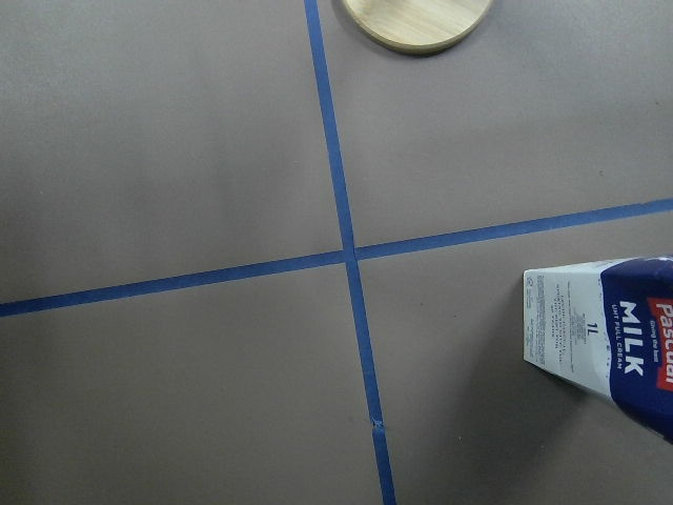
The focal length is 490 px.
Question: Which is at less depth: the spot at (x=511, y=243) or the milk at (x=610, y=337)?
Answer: the milk at (x=610, y=337)

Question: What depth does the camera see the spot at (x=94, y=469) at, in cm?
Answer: 37.6 cm

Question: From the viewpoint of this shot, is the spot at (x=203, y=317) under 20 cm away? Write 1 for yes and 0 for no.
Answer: 0

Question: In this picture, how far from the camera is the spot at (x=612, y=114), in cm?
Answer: 38.4 cm

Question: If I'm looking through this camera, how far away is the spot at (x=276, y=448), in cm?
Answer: 37.7 cm

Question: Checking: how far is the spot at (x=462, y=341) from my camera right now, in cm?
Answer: 38.0 cm

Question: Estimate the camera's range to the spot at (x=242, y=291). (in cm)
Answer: 38.0 cm

